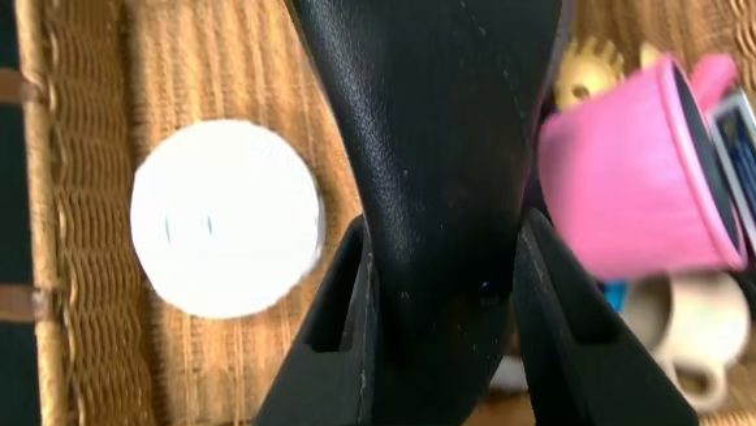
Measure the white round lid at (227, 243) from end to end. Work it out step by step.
Real size ≈ 10.5 cm
Endpoints: (227, 120), (227, 318)
Size in the image = 318 − 120 = 198 px
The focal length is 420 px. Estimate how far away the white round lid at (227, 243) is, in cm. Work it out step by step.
Distance from the camera = focal length × real size / size in the image = 420 × 10.5 / 198 = 22.3 cm
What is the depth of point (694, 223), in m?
0.14
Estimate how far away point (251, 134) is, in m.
0.22
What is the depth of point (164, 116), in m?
0.26
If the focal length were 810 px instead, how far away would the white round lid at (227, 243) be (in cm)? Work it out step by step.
Distance from the camera = focal length × real size / size in the image = 810 × 10.5 / 198 = 43.0 cm
